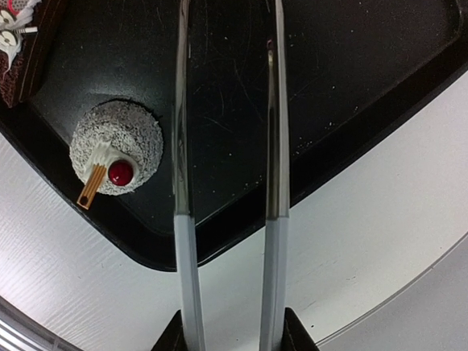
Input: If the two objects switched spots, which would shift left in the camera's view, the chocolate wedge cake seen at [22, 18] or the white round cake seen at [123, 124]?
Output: the white round cake
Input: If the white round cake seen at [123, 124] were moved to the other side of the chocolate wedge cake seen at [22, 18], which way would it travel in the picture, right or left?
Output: left
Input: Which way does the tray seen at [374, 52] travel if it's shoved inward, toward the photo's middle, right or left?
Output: left
